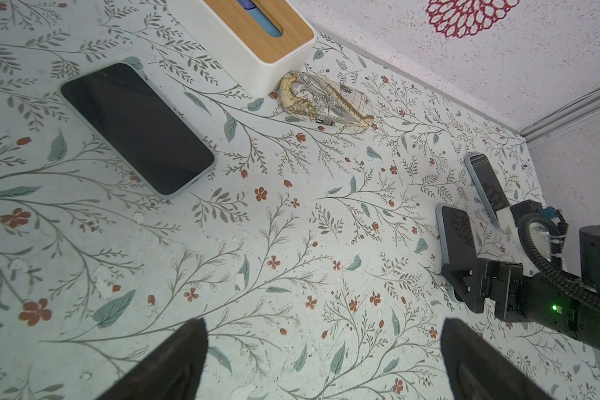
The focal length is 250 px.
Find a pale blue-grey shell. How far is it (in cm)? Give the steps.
Pixel: (137, 129)
Opposite edges: (113, 147), (162, 100)
Size in the image = sqrt((162 - 113)^2 + (147 - 100)^2) = 68 px
Real size ≈ 7.0 cm
Depth = focal length * real size / size in the image = 250 * 7.0 / 68 = 25.7 cm
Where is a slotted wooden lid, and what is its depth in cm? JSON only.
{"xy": [239, 22], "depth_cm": 31.2}
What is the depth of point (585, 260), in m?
0.250
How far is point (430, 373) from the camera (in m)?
0.327
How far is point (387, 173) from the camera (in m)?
0.419
